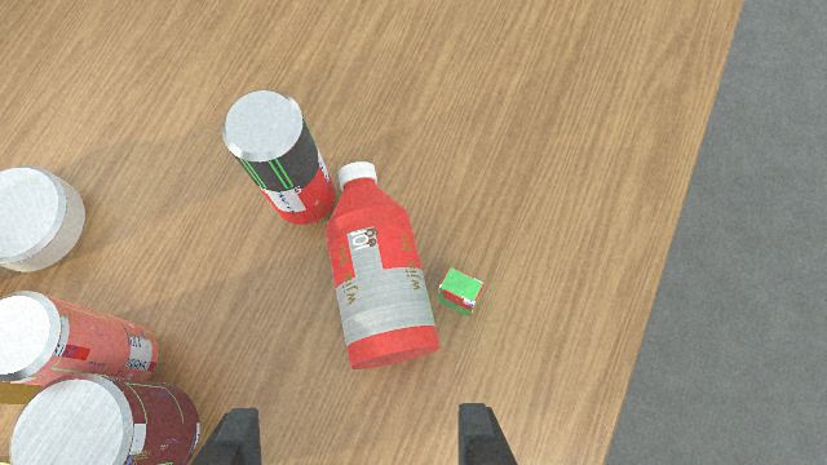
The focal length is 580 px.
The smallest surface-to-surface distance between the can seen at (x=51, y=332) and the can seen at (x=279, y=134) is 137mm.
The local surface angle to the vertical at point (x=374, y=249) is 86°.
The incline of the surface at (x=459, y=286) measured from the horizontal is 0°.
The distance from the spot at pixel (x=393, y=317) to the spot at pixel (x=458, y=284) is 54mm.
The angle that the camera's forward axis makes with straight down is 18°.
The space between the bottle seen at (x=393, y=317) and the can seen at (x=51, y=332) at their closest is 150mm.
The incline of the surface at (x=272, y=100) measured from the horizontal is 1°.
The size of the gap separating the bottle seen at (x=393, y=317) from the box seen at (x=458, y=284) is 8mm.
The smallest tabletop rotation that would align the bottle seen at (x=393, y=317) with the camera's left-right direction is 77°.
